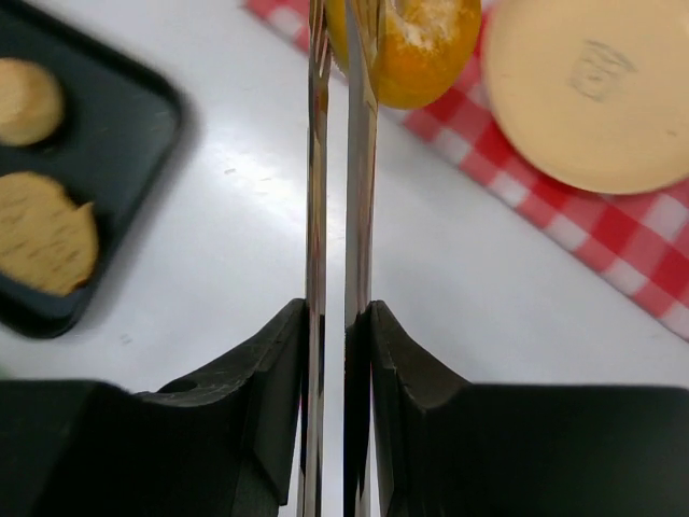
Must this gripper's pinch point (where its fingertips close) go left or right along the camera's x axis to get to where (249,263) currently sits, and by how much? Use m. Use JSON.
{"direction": "left", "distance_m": 0.080}

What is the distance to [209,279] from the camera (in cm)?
34.9

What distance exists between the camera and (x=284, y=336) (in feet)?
0.35

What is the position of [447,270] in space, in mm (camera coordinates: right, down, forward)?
(75, 12, 342)

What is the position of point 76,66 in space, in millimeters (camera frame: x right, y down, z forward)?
(-236, -161, 355)

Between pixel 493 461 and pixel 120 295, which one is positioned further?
pixel 120 295

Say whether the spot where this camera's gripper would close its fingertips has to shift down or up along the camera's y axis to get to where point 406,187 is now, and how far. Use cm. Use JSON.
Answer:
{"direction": "up", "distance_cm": 7.4}

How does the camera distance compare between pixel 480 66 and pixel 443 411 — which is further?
pixel 480 66

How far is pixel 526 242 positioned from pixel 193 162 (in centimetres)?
28.2

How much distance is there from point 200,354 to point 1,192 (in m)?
0.20

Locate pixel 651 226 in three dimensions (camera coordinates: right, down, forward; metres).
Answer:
(0.234, -0.023, 0.328)

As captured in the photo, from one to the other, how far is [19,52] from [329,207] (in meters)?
0.30

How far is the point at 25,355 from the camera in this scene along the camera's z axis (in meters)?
0.35

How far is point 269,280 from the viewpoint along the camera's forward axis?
34.7cm

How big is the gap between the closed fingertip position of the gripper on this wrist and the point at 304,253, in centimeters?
20.1

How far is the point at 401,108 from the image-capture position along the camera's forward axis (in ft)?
0.69

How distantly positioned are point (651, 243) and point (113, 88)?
1.500 ft

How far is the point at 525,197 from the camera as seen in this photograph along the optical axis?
329mm

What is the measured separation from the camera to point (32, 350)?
13.89 inches

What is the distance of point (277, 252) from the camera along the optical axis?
0.35 meters

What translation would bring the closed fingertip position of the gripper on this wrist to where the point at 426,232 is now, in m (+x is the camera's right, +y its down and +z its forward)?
(0.065, -0.038, 0.194)

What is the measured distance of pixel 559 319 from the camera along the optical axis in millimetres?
338

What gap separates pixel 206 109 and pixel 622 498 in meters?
0.38

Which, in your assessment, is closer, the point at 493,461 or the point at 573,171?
the point at 493,461

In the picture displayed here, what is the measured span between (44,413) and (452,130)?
0.33 metres
